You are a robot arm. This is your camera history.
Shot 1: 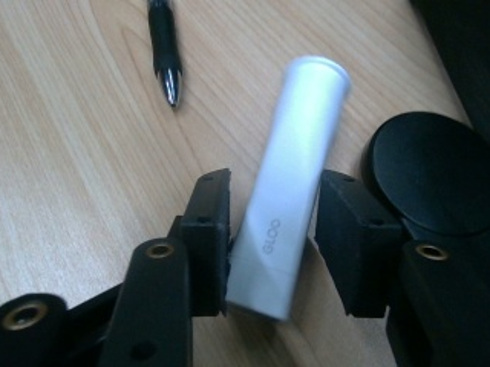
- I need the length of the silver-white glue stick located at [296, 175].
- 7.9 cm.
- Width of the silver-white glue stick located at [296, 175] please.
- I'd estimate 1.7 cm.
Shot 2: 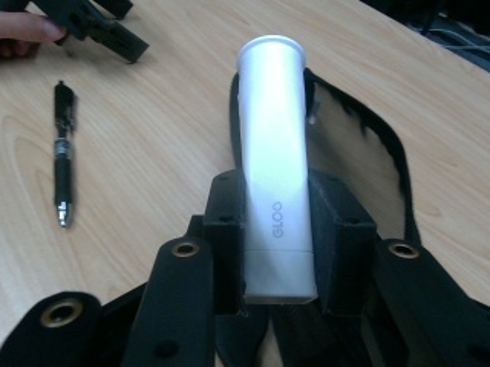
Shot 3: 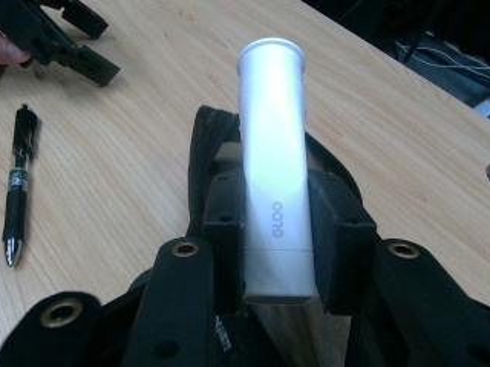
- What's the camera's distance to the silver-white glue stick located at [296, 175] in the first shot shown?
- The camera is 9.5 cm from the silver-white glue stick located at [296, 175] in the first shot shown.
